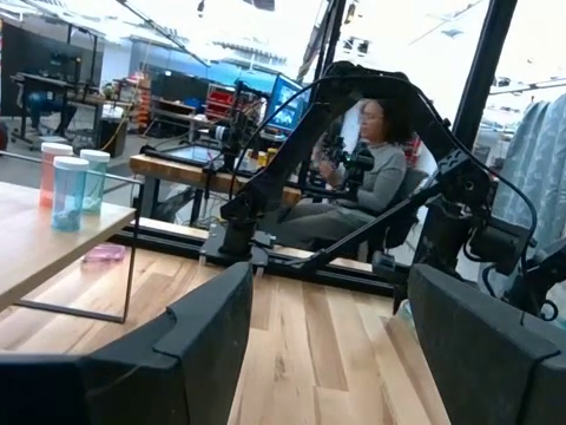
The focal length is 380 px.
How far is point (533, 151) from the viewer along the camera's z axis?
2.642m

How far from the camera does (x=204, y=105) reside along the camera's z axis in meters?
5.151

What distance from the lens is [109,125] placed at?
507.0cm

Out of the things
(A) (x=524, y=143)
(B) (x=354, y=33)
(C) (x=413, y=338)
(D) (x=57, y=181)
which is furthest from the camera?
(B) (x=354, y=33)

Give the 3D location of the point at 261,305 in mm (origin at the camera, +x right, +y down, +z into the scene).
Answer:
(-34, 146, 605)

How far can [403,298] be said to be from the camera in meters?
0.722

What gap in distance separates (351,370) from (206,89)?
5.090 m

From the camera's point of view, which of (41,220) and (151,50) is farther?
(151,50)

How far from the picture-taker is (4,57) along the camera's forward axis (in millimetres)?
4640

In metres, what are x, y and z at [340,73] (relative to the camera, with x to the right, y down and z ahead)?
(0.092, -0.222, 0.608)

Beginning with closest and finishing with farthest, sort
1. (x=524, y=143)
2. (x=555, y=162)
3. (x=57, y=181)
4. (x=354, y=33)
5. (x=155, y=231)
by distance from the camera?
1. (x=57, y=181)
2. (x=155, y=231)
3. (x=555, y=162)
4. (x=524, y=143)
5. (x=354, y=33)

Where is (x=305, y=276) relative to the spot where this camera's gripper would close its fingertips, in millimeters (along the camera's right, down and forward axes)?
(30, 105, 631)

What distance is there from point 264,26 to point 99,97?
2.286 metres

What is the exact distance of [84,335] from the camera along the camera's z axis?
0.445 m

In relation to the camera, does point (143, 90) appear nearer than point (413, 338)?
No

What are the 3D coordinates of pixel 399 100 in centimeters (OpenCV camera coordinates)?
(18.5, -17.7, 59.6)

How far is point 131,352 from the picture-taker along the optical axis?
0.060 metres

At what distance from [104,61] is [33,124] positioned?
1.148 metres

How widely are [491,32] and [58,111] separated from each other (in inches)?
210.79

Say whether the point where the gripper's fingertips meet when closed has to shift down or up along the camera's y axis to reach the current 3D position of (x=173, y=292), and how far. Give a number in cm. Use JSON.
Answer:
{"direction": "down", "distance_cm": 10.2}

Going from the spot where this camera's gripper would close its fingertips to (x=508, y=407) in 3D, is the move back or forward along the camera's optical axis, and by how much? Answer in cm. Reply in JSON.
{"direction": "back", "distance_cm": 4.7}

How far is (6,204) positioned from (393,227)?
0.614 meters

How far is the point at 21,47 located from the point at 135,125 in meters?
1.485

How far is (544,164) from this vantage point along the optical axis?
249.8 centimetres

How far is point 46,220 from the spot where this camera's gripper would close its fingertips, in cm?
34.5

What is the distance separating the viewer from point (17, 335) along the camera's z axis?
0.423 metres

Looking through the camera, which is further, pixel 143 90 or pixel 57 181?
pixel 143 90
